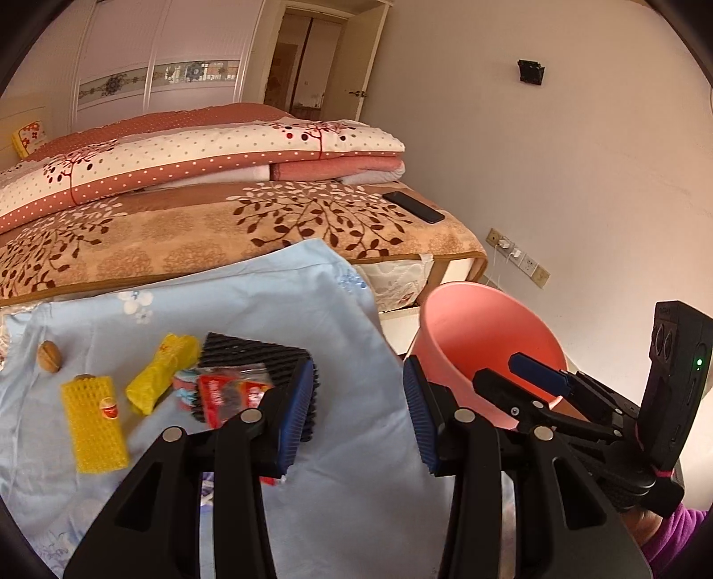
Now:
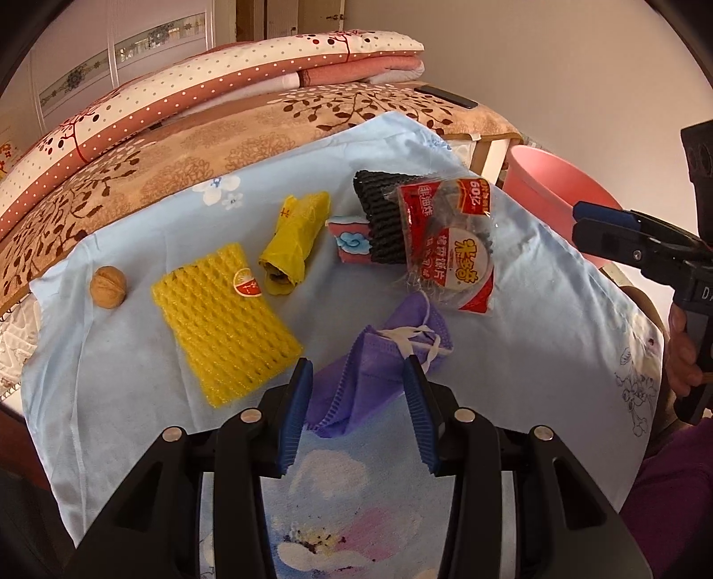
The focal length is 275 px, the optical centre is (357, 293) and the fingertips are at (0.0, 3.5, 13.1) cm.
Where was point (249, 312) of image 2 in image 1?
[106, 428]
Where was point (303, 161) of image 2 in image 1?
[208, 289]
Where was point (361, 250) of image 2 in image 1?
[192, 405]
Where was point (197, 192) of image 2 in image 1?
[120, 300]
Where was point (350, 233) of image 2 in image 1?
[186, 389]
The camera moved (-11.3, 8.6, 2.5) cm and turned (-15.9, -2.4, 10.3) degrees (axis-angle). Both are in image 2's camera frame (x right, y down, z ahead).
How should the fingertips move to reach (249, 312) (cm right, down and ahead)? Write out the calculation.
Match in image 1: (106, 428)
Lens distortion: too large to triangulate
Depth ≈ 13.0 cm
Right of the camera ≈ -5.4 cm
Down from the camera ≈ 0.9 cm
Offset = (right, down, depth) − fingertips = (-5.4, 0.9, 13.0) − (0.0, 3.5, 13.1) = (-5.4, -2.6, -0.1) cm
If I closed now, would that point be between the fingertips? no
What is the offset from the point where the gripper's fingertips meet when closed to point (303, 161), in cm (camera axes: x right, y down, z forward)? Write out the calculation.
Match in image 1: (208, 289)
Lens distortion: too large to triangulate
Depth ≈ 26.3 cm
Right of the camera ≈ -5.7 cm
Down from the camera ≈ -14.0 cm
Offset = (right, down, depth) − fingertips = (-5.7, -14.0, 26.3) − (0.0, 3.5, 13.1) = (-5.7, -17.5, 13.2) cm
If I closed now, would that point be between the fingertips? no
